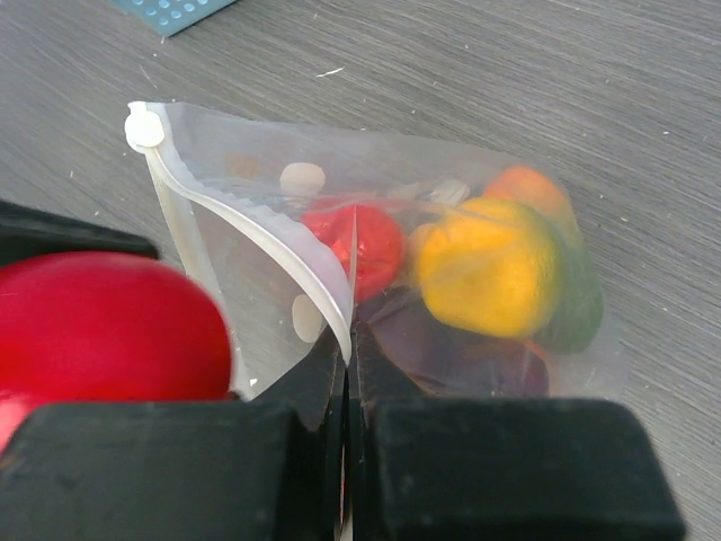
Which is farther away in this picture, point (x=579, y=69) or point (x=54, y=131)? point (x=54, y=131)
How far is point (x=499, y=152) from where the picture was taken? approximately 12.9 inches
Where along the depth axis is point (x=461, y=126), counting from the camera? approximately 13.3 inches
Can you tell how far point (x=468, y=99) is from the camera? approximately 13.3 inches
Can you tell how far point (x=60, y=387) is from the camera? approximately 3.6 inches
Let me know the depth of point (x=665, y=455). approximately 11.1 inches
